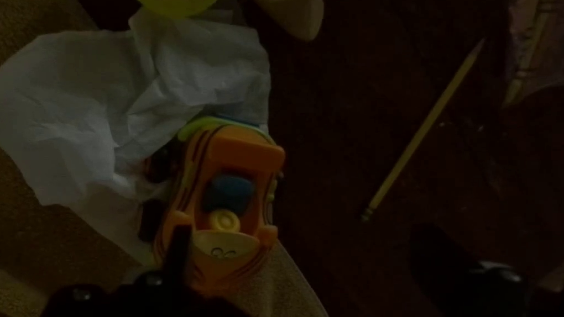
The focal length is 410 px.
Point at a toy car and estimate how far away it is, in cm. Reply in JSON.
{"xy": [228, 193], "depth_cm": 24.8}
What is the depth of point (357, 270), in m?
0.361
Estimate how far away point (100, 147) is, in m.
0.238
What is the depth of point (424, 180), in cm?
34.7
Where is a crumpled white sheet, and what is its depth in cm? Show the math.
Location: (93, 110)
Opposite edges: (40, 203), (193, 18)
Size in pixels = sqrt((193 - 40)^2 + (203 - 18)^2) = 240 px
Physical size ≈ 14.7 cm
Distance from the camera = focal length * physical size / size in pixels = 410 * 14.7 / 240 = 25.1 cm
